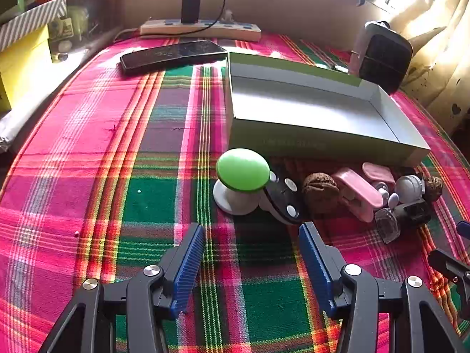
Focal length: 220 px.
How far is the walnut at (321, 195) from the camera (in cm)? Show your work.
Physical size ≈ 3.1 cm
Edges: (312, 173), (330, 213)
Apparent size = √((330 − 312)² + (213 − 173)²) = 44 px
Depth = focal length × physical size / apparent size = 220 × 3.1 / 44 = 15.5 cm
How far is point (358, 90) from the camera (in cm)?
29.8
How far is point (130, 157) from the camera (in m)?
0.16
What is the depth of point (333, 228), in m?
0.15
